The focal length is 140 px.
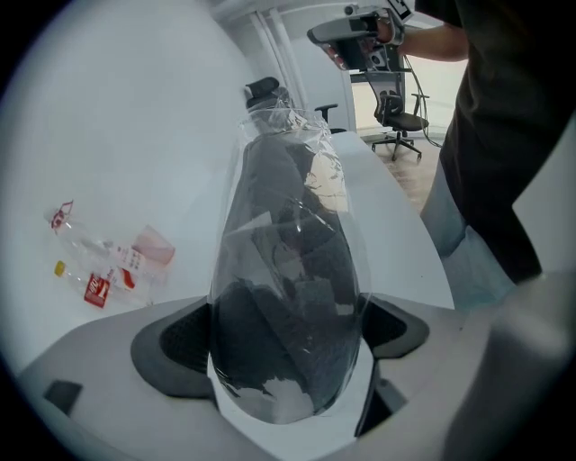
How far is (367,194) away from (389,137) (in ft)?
7.380

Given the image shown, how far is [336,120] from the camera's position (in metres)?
1.626

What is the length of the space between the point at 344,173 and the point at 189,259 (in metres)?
0.401

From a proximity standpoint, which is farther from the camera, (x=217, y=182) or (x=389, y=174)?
(x=217, y=182)

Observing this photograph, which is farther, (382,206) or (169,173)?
(169,173)

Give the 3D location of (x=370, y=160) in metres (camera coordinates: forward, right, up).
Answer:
(0.269, 0.192, 0.164)

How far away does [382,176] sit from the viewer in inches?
9.13

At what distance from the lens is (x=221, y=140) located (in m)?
0.616

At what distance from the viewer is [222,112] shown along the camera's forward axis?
0.611 m

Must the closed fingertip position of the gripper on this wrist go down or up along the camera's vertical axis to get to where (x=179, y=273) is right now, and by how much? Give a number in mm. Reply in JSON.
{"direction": "down", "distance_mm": 46}

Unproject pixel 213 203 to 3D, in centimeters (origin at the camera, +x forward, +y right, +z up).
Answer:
(38.0, -22.6, 8.5)

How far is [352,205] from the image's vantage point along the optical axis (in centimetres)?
21.6

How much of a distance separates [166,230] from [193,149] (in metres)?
0.351

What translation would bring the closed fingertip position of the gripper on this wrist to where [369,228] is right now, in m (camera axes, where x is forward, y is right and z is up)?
(0.073, 0.112, 0.057)

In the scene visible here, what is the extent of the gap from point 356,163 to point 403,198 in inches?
5.48

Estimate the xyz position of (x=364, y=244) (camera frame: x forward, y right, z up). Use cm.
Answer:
(17.2, 10.6, -1.9)

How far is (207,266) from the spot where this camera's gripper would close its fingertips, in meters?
0.214

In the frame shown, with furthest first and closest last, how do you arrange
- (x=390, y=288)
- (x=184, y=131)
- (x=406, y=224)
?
(x=184, y=131) → (x=406, y=224) → (x=390, y=288)

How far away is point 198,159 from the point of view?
1.544 ft

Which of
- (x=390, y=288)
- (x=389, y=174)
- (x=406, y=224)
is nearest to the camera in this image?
(x=390, y=288)

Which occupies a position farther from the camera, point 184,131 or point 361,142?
point 184,131

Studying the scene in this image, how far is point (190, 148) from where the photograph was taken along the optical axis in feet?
1.398

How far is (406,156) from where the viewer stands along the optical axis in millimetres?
1370

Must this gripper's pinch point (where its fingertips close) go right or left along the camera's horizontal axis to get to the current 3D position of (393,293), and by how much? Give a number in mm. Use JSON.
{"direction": "right", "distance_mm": 113}

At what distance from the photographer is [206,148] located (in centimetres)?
51.3

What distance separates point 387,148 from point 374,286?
2.385 metres

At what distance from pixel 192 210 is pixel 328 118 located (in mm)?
2153
